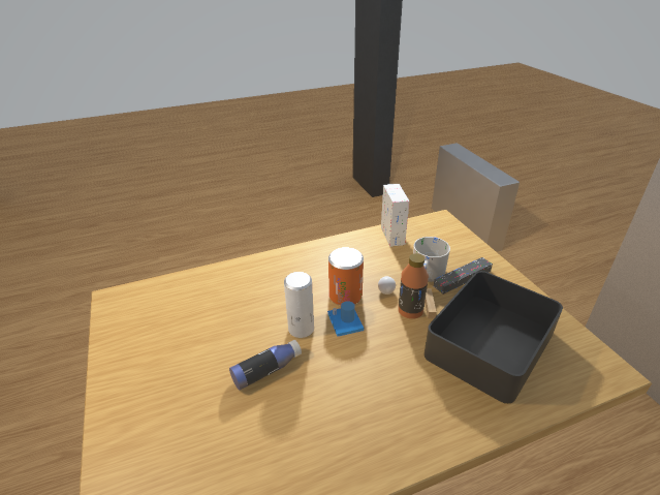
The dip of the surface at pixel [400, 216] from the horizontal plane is 90°.
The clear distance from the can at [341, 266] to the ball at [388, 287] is 0.036 m.
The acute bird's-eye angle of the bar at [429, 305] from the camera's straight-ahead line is 3°.
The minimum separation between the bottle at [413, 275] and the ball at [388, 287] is 0.027 m.
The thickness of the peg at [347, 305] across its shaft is 0.028 m.
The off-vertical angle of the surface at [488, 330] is 90°.
